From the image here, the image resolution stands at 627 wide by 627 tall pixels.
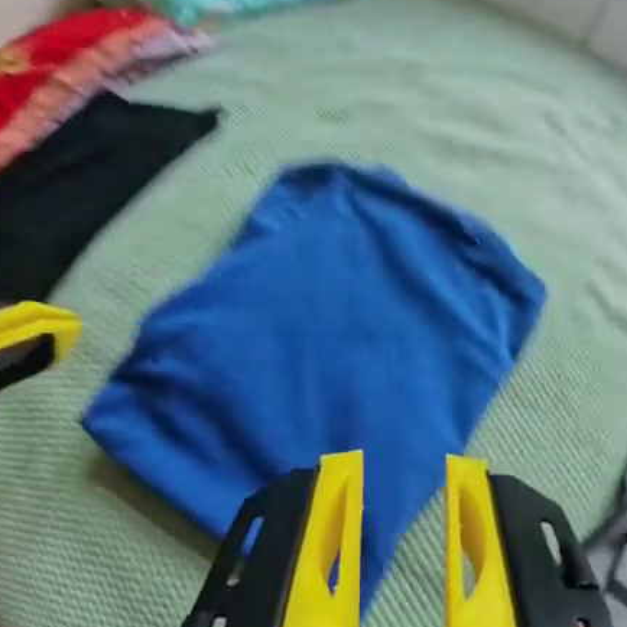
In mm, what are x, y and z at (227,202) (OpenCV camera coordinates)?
(-73, -95, 355)

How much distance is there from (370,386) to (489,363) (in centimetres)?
7.8

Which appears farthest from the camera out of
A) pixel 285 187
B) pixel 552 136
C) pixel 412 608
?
pixel 552 136

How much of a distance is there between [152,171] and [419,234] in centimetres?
25.7

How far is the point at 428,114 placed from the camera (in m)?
0.46

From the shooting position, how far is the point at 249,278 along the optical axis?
0.28 meters

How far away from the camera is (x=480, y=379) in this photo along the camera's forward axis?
23.6 centimetres

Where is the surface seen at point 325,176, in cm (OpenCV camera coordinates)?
(0.6, -10.6, 32.1)

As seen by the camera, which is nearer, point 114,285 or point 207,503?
point 207,503

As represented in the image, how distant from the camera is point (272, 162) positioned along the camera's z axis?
15.36 inches

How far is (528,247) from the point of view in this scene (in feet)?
1.09

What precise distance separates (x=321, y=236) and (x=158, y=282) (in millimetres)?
123

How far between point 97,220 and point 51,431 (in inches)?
7.12

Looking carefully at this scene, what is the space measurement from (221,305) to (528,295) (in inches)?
8.06

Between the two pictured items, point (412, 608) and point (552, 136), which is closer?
point (412, 608)

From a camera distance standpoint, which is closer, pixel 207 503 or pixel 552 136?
pixel 207 503

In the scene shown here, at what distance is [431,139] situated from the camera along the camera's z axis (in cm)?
42.2

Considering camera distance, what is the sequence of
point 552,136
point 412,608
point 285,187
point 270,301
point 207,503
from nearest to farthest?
point 412,608
point 207,503
point 270,301
point 285,187
point 552,136

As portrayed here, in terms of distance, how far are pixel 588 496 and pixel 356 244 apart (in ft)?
0.77

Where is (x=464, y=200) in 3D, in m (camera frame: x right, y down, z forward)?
(0.130, -0.110, 0.362)

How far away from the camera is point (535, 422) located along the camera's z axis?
23.7 centimetres

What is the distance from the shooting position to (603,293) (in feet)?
1.00

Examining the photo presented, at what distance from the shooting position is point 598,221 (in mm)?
370
